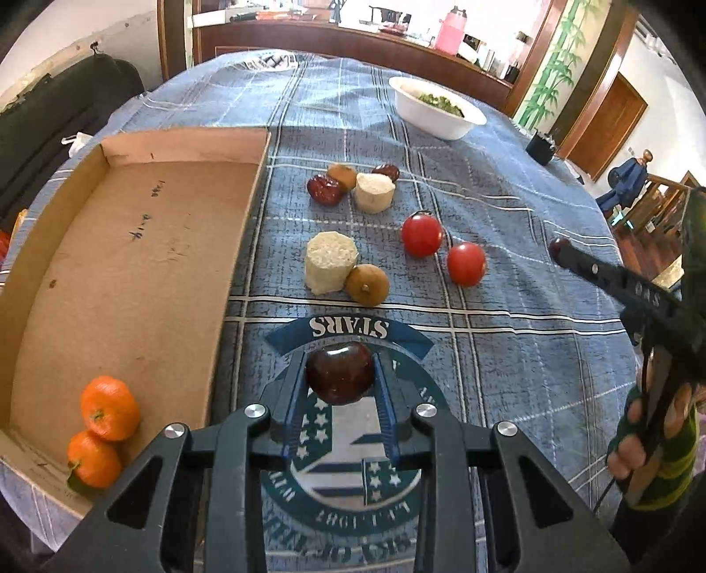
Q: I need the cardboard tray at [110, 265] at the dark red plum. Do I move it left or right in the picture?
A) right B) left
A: A
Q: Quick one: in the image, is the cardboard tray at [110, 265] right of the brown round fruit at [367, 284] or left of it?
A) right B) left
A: B
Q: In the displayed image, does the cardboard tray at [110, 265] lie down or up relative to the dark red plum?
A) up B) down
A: A
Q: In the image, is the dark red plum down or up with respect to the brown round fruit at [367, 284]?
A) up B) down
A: B
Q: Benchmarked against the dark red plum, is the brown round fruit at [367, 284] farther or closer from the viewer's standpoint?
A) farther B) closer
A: A
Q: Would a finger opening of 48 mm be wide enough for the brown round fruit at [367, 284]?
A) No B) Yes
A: B
